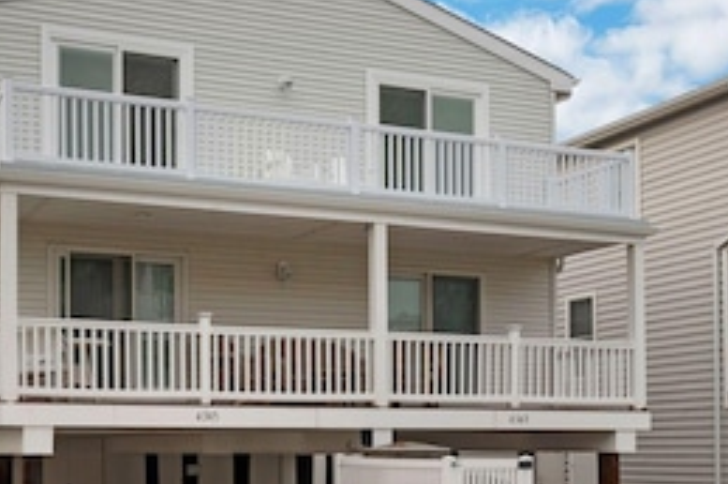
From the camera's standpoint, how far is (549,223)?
16.6 m

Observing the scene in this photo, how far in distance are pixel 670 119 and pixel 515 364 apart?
334 inches

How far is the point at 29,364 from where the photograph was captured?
44.1ft

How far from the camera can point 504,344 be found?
15995mm

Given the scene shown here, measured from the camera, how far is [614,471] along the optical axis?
16503 millimetres

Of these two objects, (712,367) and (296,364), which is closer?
(296,364)

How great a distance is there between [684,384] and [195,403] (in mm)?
10744

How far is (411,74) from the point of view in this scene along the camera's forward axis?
18.8 metres

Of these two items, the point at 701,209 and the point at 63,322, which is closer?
the point at 63,322

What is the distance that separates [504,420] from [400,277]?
3332mm

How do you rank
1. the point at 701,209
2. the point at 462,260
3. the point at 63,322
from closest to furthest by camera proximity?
the point at 63,322 < the point at 462,260 < the point at 701,209

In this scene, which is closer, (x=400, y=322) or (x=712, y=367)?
(x=400, y=322)

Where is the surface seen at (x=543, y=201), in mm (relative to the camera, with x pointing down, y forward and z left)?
(-519, 17022, -2299)

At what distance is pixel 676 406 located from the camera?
22278mm

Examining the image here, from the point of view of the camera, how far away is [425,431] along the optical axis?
1613 cm

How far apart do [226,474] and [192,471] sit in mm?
2202

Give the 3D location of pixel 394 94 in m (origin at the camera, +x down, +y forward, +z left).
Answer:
(-2.08, 18.71, -0.43)

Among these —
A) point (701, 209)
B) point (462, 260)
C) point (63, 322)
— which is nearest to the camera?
point (63, 322)

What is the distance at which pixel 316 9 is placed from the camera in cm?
1829

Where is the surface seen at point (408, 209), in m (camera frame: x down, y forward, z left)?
(-0.38, 15.64, -0.53)

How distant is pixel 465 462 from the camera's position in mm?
12671

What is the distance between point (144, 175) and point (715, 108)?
36.5 ft

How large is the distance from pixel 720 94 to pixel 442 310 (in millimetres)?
6347
